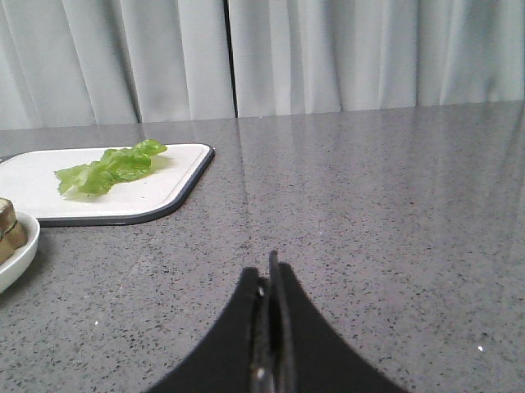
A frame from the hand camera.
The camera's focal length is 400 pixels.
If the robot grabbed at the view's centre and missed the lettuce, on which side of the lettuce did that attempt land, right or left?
right
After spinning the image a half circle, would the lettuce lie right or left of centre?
right
